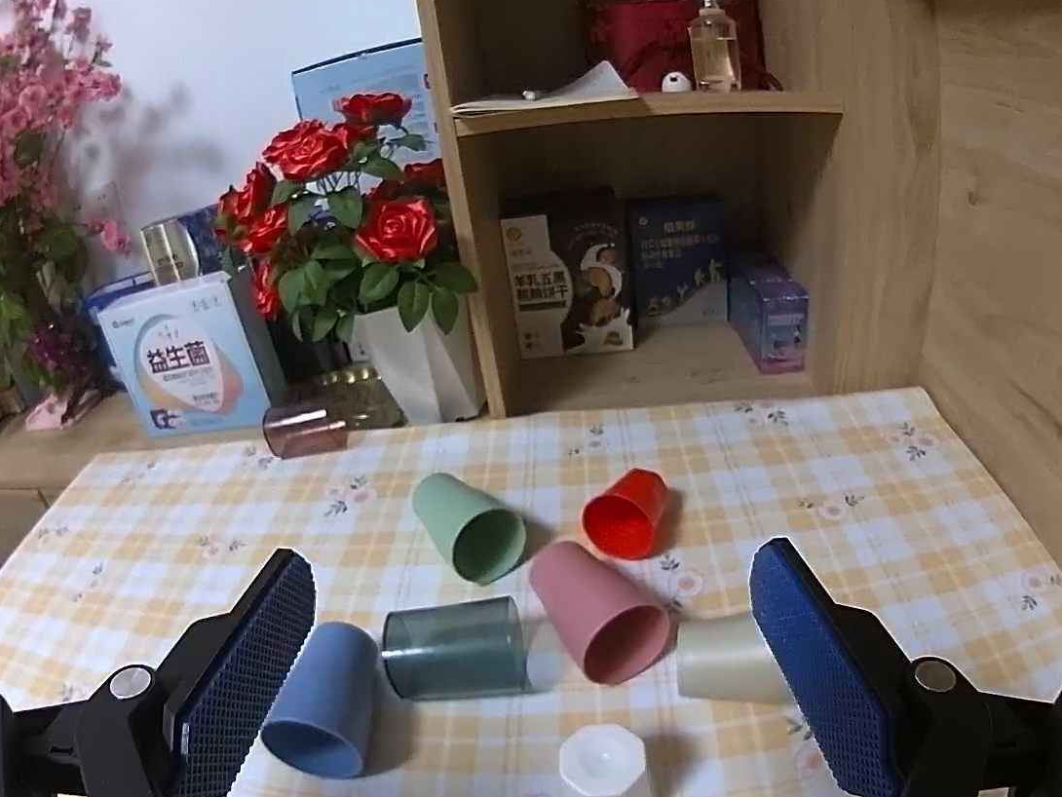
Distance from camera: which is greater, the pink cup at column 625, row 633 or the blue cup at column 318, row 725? The pink cup, by depth.
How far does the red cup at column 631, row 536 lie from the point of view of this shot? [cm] Depth: 51.0 centimeters.
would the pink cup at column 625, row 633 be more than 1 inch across Yep.
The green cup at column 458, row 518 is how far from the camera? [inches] The camera is 18.7 inches from the green cup at column 458, row 518.
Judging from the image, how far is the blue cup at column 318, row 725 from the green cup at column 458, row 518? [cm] roughly 20.5 centimeters
